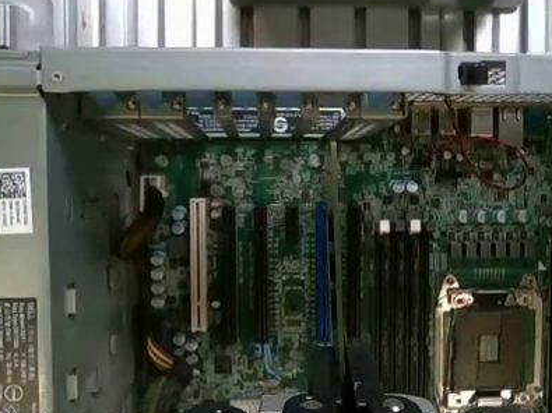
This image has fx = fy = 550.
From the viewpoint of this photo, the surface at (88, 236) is 27cm away.
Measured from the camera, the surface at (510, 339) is 38cm away.
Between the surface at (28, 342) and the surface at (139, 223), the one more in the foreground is the surface at (28, 342).
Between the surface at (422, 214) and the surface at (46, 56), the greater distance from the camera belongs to the surface at (422, 214).
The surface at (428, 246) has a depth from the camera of 37cm.
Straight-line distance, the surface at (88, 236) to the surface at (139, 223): 3cm.
